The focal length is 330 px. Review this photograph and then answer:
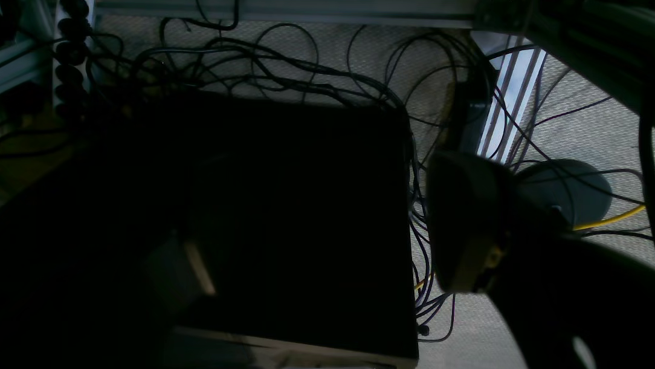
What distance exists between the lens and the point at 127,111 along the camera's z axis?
66.6 cm

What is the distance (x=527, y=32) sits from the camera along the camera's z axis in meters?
0.447

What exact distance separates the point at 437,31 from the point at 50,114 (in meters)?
0.696

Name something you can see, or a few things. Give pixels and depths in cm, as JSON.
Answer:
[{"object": "power strip", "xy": [75, 9], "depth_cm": 52.4}, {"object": "dark box", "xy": [291, 215], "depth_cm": 38.1}]

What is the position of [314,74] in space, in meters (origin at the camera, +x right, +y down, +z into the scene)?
(-0.023, -0.211, 0.638)

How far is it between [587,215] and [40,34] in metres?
1.059

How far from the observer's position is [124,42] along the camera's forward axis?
2.146 ft

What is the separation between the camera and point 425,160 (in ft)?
2.253

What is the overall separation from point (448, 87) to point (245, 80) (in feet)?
1.285

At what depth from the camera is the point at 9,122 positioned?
584 millimetres

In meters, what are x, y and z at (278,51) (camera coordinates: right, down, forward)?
(-0.090, -0.248, 0.627)

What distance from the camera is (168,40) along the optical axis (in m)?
0.644

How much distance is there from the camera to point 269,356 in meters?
0.272

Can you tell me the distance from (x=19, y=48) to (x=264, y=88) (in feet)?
1.214

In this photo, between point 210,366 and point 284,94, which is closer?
point 210,366

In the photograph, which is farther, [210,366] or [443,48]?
[443,48]

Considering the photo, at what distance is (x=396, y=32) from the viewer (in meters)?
0.567
